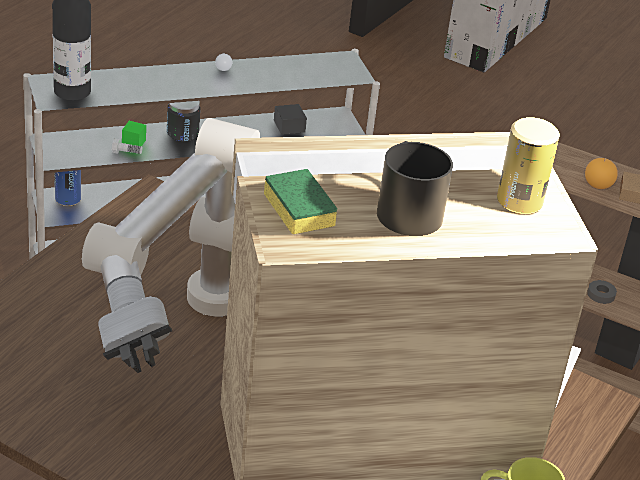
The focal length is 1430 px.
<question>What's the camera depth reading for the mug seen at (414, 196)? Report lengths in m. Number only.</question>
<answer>1.88</answer>
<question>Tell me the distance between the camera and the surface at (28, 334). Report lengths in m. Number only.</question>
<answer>2.34</answer>
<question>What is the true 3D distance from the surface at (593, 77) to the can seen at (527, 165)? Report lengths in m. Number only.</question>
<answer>3.32</answer>
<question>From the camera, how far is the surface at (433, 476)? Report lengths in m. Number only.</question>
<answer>2.15</answer>
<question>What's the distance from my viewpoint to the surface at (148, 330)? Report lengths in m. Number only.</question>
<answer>2.16</answer>
